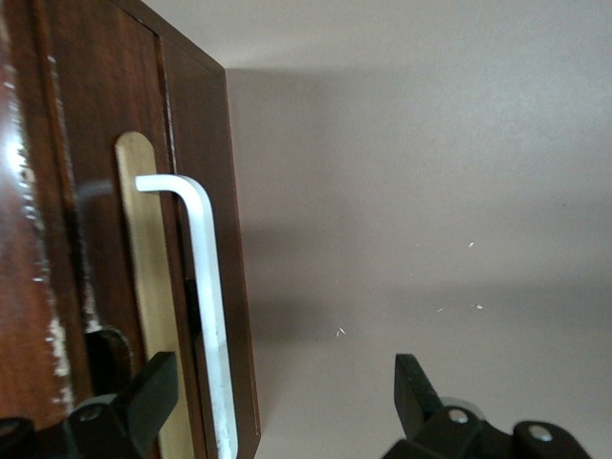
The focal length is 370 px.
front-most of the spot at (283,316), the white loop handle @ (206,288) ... the white loop handle @ (206,288)
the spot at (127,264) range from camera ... 165 mm
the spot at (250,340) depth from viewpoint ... 343 mm
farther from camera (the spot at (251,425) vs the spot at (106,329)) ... the spot at (251,425)
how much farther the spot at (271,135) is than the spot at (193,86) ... 70 mm
